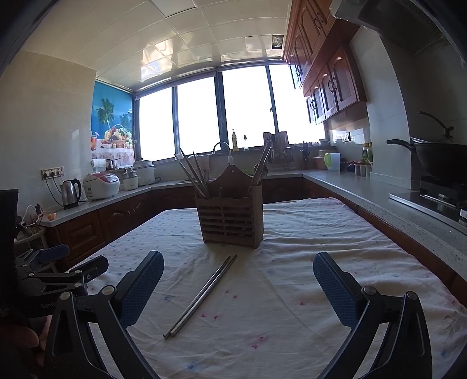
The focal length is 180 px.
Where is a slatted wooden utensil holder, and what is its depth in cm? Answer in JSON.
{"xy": [231, 217], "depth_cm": 39.9}
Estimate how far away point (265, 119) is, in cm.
206.7
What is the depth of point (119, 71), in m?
1.42
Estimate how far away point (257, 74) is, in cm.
194.3
